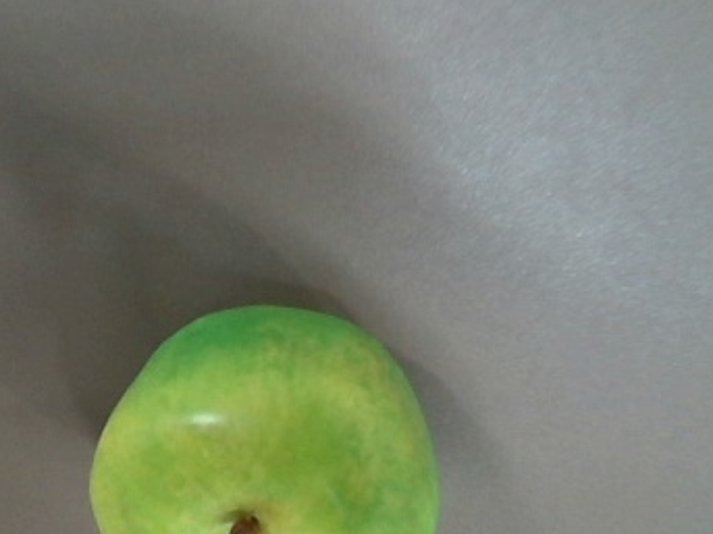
Any idea how far the spot at [655, 219] is from the spot at [711, 188]? (Unit: cm) Number only. -> 1.6
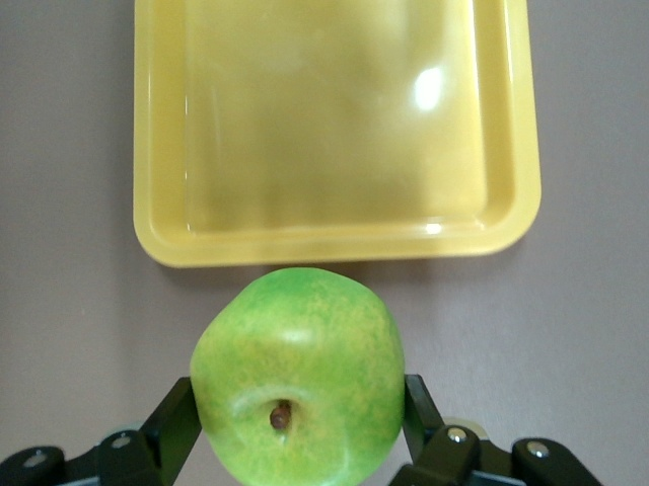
Any idea how far the spot at [603, 284] is from the spot at [605, 361]? (Unit: cm) Number only. -> 4.7
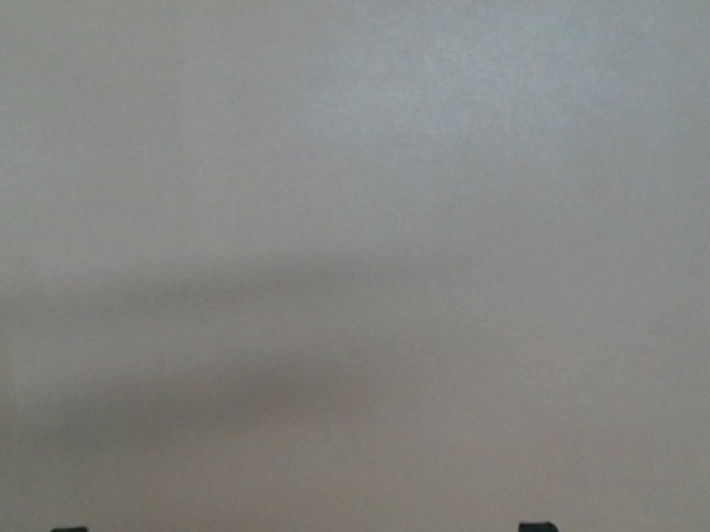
Any idea how far the spot at [287, 429] is from the spot at [25, 208]? (Unit: cm) Number only. -> 28.8
